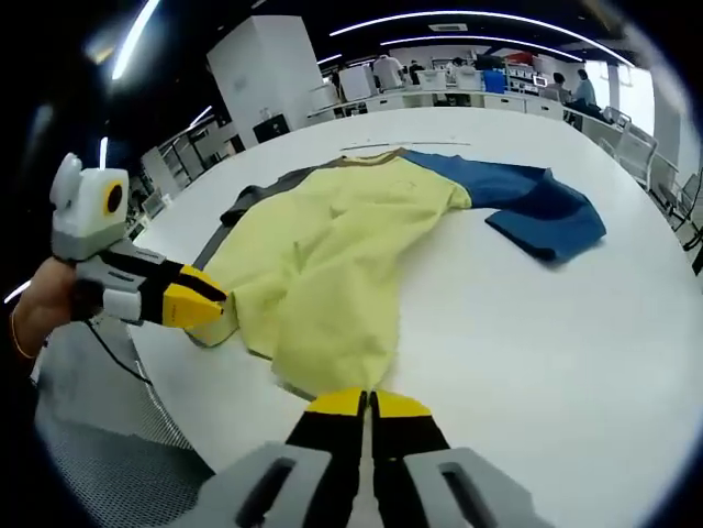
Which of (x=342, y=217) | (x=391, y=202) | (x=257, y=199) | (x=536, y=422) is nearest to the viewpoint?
(x=536, y=422)

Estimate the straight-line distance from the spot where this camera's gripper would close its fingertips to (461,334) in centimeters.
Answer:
5.8

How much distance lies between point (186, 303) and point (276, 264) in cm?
9.7

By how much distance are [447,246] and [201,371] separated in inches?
9.99

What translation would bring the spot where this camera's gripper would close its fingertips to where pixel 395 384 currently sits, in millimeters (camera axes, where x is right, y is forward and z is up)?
(9, 0, -5)

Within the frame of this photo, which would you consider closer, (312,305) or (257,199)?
(312,305)

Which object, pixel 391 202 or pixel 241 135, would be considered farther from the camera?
pixel 241 135

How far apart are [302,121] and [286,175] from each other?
2.600 metres

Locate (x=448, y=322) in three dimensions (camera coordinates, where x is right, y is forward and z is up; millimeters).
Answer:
(58, 146, -27)

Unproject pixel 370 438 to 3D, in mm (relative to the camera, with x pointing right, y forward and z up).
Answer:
(5, 107, -86)

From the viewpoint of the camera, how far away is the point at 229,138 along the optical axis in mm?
2633

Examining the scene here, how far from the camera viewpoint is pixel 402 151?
35.6 cm

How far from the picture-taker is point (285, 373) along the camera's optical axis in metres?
0.137

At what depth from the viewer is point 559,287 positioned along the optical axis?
0.439ft

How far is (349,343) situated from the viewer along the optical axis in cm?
12.9

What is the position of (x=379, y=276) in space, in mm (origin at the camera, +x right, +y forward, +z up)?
(11, 149, 4)

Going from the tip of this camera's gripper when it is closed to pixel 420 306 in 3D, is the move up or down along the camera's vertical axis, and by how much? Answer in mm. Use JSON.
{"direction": "up", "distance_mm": 38}

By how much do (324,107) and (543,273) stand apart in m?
2.731

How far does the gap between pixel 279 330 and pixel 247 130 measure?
3401 millimetres

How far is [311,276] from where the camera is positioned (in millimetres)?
153

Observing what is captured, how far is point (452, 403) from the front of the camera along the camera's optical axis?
11.1 cm

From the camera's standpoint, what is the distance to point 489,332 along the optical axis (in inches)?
5.21

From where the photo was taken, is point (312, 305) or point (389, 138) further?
point (389, 138)

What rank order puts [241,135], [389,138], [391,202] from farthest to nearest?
[241,135], [389,138], [391,202]

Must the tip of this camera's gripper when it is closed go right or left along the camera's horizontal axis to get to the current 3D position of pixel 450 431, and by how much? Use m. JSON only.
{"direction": "right", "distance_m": 0.036}

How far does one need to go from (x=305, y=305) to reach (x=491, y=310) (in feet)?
0.411

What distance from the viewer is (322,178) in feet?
1.144
